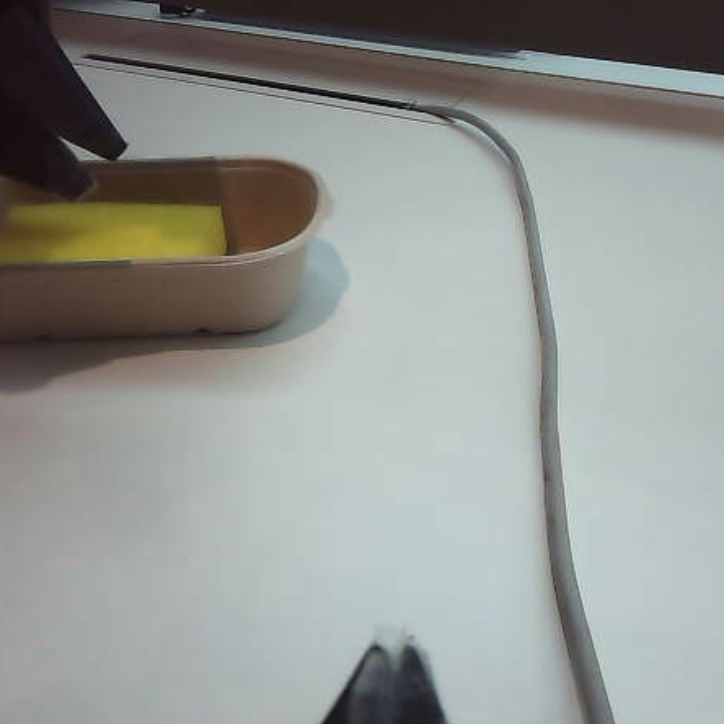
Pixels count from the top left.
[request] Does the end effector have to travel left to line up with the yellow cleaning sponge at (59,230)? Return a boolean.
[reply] true
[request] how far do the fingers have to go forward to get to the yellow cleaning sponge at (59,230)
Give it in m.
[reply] 0.282 m
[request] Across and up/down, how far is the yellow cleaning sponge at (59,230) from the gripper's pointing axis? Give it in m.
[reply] left by 0.193 m, then down by 0.051 m
